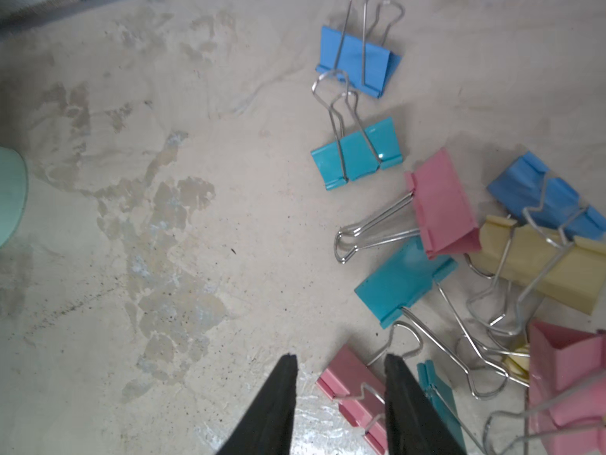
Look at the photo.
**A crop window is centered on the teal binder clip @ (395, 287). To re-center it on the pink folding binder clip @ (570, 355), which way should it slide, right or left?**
right

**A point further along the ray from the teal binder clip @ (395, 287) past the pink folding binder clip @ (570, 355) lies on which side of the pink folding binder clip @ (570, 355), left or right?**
right

